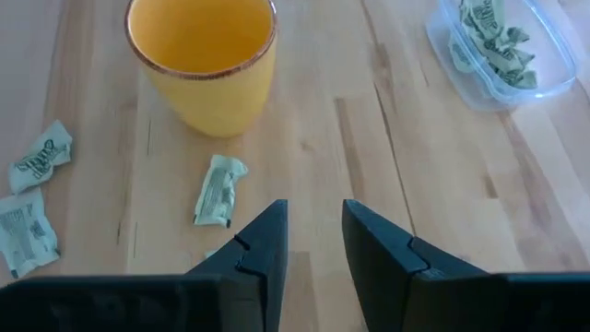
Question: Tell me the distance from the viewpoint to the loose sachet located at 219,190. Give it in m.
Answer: 0.24 metres.

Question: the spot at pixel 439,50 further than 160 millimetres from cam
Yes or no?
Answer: Yes.

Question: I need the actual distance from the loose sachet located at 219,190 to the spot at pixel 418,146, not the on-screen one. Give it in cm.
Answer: 18 centimetres.

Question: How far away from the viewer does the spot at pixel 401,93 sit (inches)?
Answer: 12 inches.

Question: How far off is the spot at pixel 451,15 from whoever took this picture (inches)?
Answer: 13 inches.

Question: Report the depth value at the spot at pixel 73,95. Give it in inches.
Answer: 10 inches.

